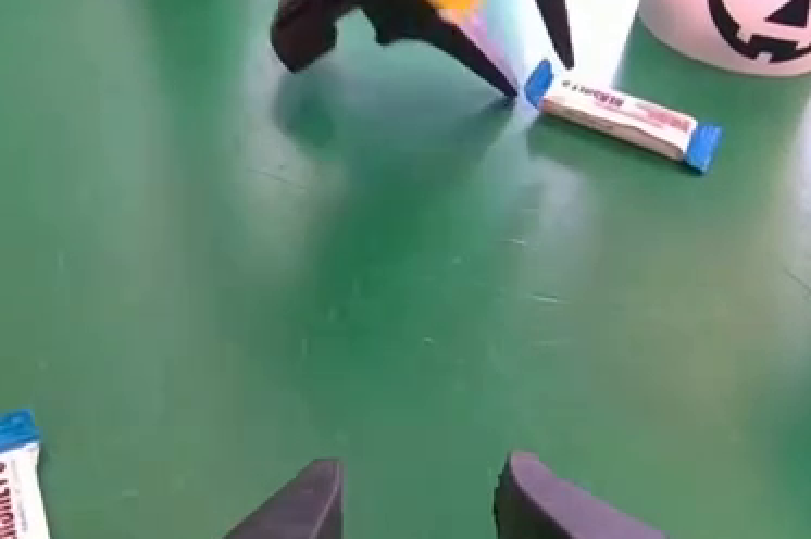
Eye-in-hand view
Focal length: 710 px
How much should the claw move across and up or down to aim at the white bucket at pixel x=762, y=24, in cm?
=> right 19.4 centimetres, up 9.4 centimetres
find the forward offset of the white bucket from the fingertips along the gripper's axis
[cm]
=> 30.2 centimetres
